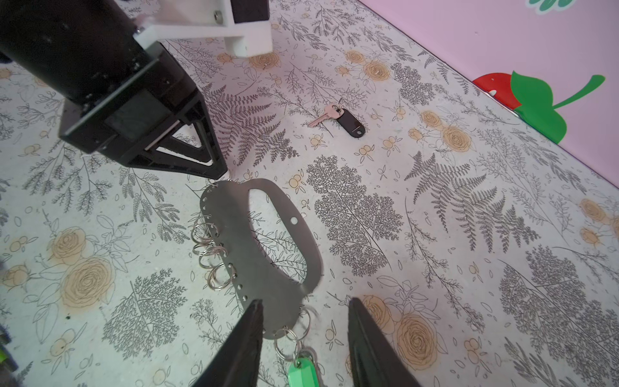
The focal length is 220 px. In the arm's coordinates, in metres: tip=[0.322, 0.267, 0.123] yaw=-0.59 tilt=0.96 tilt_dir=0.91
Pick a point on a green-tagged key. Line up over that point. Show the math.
Green-tagged key: pixel (301, 374)
Spot straight below the gripper: (290, 312)
Offset right in the image ~ 0.010 m
Offset up in the image ~ -0.040 m
Image right, in the arm's axes = (cos(yaw), sin(yaw)) = (cos(-0.59), sin(-0.59)) = (0.831, -0.556)
Image up, in the arm's axes = (-sin(yaw), cos(yaw)) = (0.556, 0.831)
Move = offset right * image right + offset up * image up = 0.010 * (0.831, -0.556) + (-0.040) * (0.556, 0.831) = (-0.014, -0.039) m
New position = tip + move = (0.322, 0.267) + (-0.014, -0.039) = (0.308, 0.228) m
Length of the move = sqrt((-0.014)**2 + (-0.039)**2) = 0.041 m
Already lined up (within 0.02 m)? 0.041 >= 0.02, so no
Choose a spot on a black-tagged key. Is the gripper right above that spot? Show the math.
Black-tagged key: pixel (353, 126)
Spot straight below the gripper: (290, 312)
Offset right in the image ~ 0.076 m
Offset up in the image ~ 0.198 m
Image right, in the arm's axes = (cos(yaw), sin(yaw)) = (cos(-0.59), sin(-0.59)) = (0.831, -0.556)
Image up, in the arm's axes = (-sin(yaw), cos(yaw)) = (0.556, 0.831)
Move = offset right * image right + offset up * image up = 0.076 * (0.831, -0.556) + 0.198 * (0.556, 0.831) = (0.173, 0.122) m
New position = tip + move = (0.322, 0.267) + (0.173, 0.122) = (0.495, 0.389) m
Length of the move = sqrt(0.173**2 + 0.122**2) = 0.212 m
Lined up (within 0.02 m)? 0.212 >= 0.02, so no
